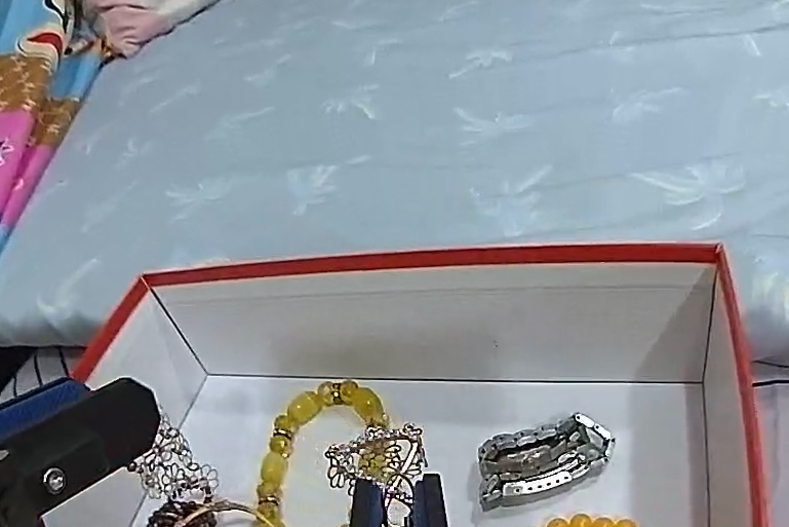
For the silver watch located at [545, 460], the stationary target, which direction must the red-rimmed box located at [740, 373] be moved horizontally in the image? -> Left.
Is the silver watch located at [545, 460] wider than 1 cm across? -> Yes.
Compared with the silver watch located at [545, 460], is the red-rimmed box located at [740, 373] down or up in the picture? -> Up.
